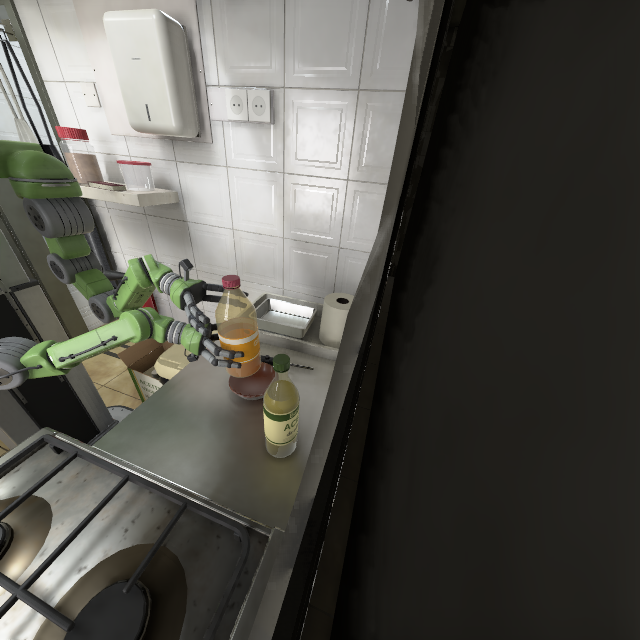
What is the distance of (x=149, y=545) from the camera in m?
0.382

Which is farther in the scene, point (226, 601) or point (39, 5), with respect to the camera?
point (39, 5)

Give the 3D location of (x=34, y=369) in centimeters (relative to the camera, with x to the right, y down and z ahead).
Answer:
(-67.8, 11.7, 59.2)

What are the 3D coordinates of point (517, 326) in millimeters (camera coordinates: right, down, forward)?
(144, 5, 182)

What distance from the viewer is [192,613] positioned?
1.082 ft

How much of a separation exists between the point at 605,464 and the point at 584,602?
0.167 feet

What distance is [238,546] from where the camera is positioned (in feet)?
1.280

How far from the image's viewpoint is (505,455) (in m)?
0.160

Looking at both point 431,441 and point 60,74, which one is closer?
point 431,441

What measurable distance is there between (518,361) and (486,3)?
1.268 metres

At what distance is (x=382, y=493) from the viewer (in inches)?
21.60

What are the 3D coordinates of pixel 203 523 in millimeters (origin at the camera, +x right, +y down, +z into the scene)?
(-192, 335, 411)

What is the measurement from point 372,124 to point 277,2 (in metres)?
0.418

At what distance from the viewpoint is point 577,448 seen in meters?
0.111

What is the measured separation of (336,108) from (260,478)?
1060 mm

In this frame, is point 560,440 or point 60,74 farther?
point 60,74

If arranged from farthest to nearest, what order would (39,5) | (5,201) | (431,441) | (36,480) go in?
(5,201)
(39,5)
(36,480)
(431,441)

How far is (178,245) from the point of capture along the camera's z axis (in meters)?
1.247

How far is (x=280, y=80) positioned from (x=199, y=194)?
0.533 metres

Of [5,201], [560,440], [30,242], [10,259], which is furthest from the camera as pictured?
[30,242]

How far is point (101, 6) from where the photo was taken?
0.845 meters

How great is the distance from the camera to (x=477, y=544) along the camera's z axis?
0.167 metres

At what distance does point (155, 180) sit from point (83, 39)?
1.563 ft
